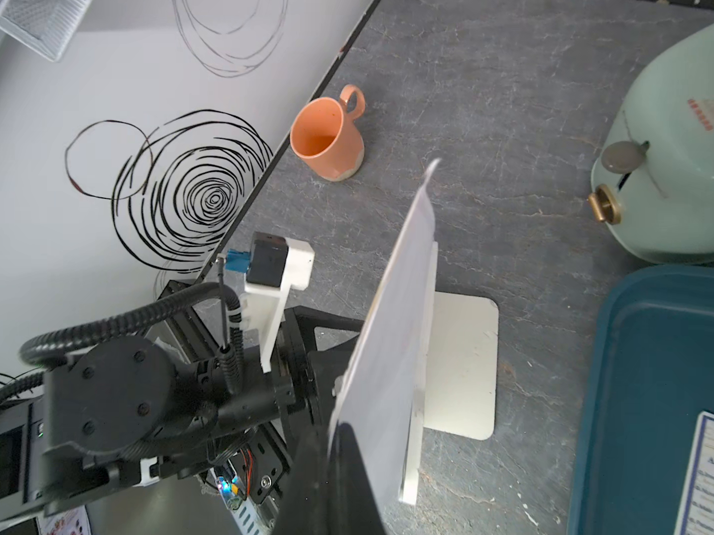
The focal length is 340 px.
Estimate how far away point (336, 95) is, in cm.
60.0
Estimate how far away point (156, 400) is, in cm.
18.6
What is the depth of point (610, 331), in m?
0.32
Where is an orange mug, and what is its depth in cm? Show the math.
Location: (317, 118)
Edge pixels: (290, 132), (360, 133)
Apparent span = sqrt((360 - 290)^2 + (133 - 132)^2) = 70 px
Real span ≈ 10.2 cm
Distance from the camera = focal length * real span / apparent span = 340 * 10.2 / 70 = 49.5 cm
